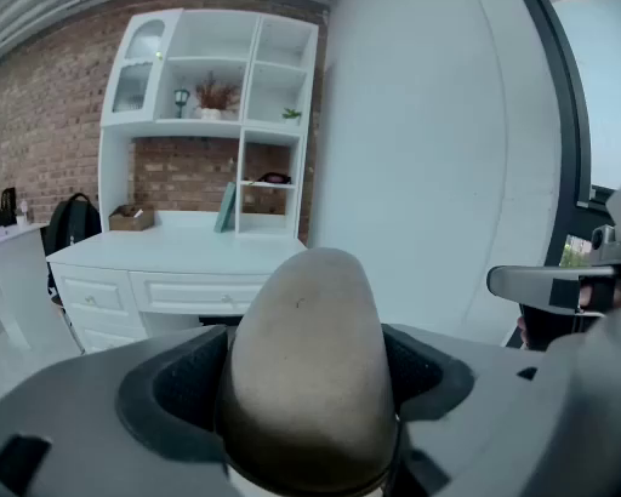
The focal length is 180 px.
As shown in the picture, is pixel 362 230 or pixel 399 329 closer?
pixel 399 329

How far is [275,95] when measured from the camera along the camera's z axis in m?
0.84

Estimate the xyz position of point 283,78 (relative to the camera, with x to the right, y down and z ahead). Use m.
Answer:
(-0.130, -0.874, 0.715)

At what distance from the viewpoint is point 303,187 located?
1.16 metres

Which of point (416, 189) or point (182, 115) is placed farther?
point (182, 115)

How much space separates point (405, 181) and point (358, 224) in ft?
0.89

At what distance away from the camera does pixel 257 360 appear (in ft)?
0.20

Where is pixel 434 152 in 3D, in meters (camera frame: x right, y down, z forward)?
(0.334, -0.251, 0.401)

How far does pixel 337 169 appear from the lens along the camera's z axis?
87.9cm

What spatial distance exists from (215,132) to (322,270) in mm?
1005

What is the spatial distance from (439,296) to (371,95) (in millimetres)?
773

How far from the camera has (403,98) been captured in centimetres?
45.9

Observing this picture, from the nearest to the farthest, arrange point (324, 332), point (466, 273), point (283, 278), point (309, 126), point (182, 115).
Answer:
point (324, 332)
point (283, 278)
point (466, 273)
point (182, 115)
point (309, 126)

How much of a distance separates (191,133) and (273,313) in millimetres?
1094

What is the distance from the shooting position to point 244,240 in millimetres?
773

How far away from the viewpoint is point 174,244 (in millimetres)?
610

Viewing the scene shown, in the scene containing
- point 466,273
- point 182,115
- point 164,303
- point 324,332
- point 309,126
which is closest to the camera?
point 324,332

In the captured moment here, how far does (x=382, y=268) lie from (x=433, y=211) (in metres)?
0.26

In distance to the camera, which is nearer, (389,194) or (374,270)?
(389,194)

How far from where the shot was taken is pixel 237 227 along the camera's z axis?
79.6cm

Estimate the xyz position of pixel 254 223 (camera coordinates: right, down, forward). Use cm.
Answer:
(-32.8, -14.4, 102.7)

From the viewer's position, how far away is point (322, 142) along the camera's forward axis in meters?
1.04

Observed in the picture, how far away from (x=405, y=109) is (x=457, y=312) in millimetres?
600
